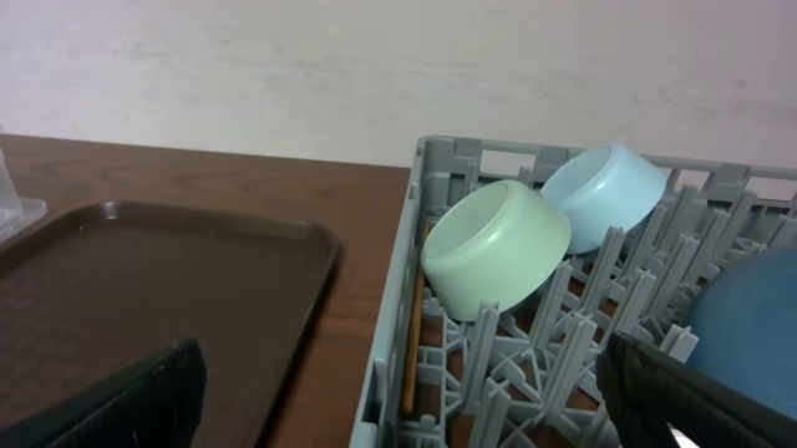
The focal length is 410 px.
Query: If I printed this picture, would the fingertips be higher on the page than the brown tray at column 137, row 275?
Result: no
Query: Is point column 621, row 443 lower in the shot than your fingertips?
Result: yes
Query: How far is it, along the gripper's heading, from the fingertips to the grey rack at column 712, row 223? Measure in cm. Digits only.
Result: 25.2
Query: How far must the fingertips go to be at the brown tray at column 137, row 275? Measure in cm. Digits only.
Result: 35.9
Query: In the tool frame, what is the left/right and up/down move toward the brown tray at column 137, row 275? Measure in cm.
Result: left by 23.6 / down by 12.5
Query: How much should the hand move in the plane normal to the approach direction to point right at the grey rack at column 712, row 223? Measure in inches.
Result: right by 11.0 / down by 3.0
